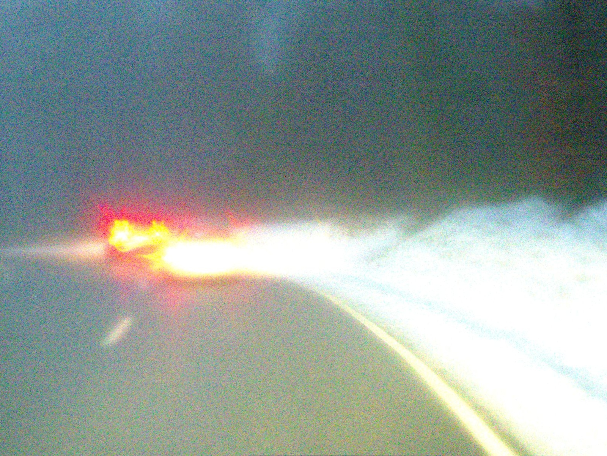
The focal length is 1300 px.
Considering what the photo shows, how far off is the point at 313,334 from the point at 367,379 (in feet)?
15.8

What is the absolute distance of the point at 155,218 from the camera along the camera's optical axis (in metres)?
44.8

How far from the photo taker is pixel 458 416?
32.3 feet

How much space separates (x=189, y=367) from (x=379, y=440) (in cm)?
420

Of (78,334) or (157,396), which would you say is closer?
(157,396)

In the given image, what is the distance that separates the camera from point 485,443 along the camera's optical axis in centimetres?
827

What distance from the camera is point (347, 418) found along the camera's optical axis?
9321 mm

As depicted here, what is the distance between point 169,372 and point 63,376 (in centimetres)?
98

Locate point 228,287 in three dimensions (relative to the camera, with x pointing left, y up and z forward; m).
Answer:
(1.56, -1.25, 27.24)

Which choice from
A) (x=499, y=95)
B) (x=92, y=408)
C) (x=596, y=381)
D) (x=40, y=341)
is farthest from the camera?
(x=499, y=95)

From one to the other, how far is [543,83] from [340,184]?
25.3 meters

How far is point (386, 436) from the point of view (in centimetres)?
853

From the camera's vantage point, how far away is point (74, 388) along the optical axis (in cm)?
1099

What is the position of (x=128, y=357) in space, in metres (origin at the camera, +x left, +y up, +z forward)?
(1.82, -1.34, 13.61)

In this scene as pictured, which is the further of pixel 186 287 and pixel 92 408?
pixel 186 287

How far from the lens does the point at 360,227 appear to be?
45.0 meters

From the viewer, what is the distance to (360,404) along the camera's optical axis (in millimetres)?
9947

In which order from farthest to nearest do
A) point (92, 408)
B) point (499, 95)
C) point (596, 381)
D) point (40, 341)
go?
point (499, 95)
point (40, 341)
point (596, 381)
point (92, 408)

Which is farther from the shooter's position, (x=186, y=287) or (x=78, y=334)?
(x=186, y=287)

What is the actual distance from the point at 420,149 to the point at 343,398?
2672 centimetres

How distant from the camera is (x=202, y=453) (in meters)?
8.07

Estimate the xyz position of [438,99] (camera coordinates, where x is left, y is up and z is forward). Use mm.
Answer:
(-3723, 3515, 35773)

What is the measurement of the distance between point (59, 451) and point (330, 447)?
5.52 feet
